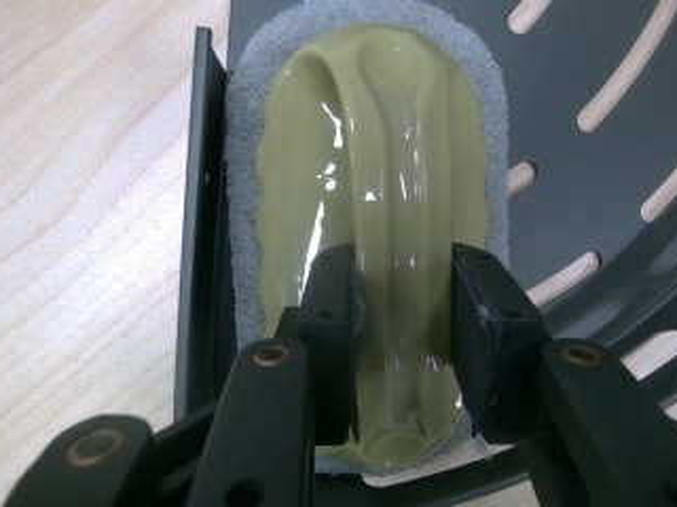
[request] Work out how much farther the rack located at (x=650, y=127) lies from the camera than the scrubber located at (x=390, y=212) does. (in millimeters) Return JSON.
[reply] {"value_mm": 64}
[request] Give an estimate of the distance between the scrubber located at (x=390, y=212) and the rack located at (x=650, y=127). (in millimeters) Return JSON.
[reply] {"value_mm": 123}
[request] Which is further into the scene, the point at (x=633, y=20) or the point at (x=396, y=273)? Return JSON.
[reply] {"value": "point at (x=633, y=20)"}
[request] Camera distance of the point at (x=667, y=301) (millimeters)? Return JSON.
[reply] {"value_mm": 160}
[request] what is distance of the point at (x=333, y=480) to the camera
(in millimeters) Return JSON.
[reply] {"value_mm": 120}
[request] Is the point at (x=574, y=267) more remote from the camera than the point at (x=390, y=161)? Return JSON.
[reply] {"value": true}
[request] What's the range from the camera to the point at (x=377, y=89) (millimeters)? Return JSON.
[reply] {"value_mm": 93}
